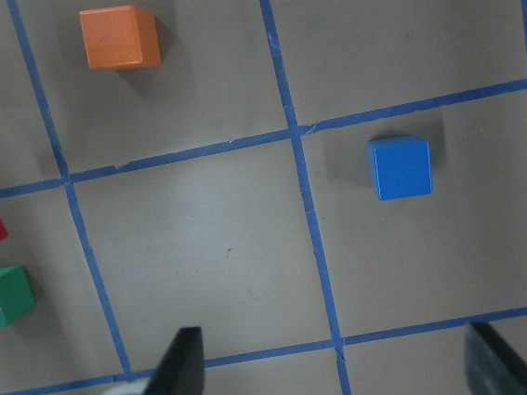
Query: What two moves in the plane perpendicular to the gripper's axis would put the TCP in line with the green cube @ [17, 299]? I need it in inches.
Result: left by 12.4 inches and down by 4.1 inches
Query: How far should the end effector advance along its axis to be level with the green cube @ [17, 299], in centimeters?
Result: about 28.8 centimeters
